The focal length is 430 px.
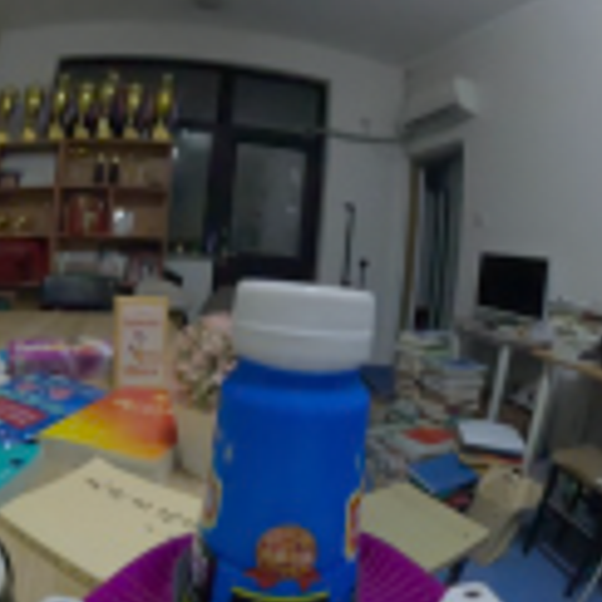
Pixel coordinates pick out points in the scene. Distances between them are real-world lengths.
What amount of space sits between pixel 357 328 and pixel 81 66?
153.99 inches

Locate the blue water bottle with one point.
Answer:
[288,510]

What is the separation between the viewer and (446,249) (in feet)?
12.159

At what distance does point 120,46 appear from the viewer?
2.943 m

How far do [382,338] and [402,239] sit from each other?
97.2 cm

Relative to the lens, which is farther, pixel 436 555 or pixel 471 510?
pixel 471 510

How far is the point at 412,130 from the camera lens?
3794 millimetres

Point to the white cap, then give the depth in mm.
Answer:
(303, 323), 95 mm

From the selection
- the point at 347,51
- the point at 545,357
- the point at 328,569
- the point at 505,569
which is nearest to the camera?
the point at 328,569

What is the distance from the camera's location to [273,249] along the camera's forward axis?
368.5cm

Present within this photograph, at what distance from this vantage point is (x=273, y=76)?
352.1cm

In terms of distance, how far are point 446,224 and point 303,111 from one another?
63.82 inches

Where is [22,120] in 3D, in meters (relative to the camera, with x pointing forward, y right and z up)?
(2.646, -2.114, 1.532)

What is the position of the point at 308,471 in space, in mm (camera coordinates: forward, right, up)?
(89, 2, -37)

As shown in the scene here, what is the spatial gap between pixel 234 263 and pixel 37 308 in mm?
1645

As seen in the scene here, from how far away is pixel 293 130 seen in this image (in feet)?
11.882

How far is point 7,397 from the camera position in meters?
0.511

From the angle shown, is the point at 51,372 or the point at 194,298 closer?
the point at 51,372

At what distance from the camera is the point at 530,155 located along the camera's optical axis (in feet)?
7.873
